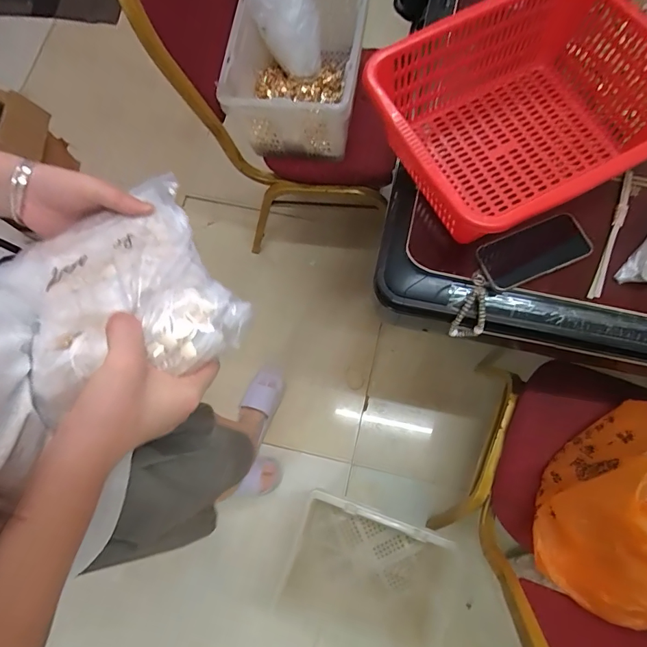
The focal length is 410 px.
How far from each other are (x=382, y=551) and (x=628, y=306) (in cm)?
86.0

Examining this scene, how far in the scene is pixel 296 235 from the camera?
151.4 cm

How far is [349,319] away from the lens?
146.4cm

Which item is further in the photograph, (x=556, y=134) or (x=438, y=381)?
(x=438, y=381)

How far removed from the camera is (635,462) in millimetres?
596

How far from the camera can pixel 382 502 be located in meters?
1.17

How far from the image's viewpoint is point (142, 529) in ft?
1.44

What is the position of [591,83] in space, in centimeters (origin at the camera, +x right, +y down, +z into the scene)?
(42.0, -37.2, 66.1)

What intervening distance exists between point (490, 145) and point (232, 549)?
4.139ft

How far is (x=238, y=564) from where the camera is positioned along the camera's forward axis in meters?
1.22

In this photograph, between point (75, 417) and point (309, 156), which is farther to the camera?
point (309, 156)

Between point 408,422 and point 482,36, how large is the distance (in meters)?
1.00

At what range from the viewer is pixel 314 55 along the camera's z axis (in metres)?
1.05

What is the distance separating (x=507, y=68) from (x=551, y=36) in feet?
0.23

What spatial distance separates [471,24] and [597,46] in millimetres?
205

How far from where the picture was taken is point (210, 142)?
2094 millimetres

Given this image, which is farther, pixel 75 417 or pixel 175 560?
pixel 175 560

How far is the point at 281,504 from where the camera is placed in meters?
1.27

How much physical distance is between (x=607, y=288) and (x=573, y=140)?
24.6cm

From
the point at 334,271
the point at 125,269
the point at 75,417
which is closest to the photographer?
the point at 75,417

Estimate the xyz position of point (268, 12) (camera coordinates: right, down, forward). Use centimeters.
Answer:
(-12.7, -72.1, 102.3)

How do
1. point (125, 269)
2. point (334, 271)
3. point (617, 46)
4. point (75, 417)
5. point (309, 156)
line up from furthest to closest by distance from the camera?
1. point (334, 271)
2. point (309, 156)
3. point (617, 46)
4. point (125, 269)
5. point (75, 417)

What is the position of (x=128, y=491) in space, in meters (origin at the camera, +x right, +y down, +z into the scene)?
(-0.203, 0.177, 0.427)
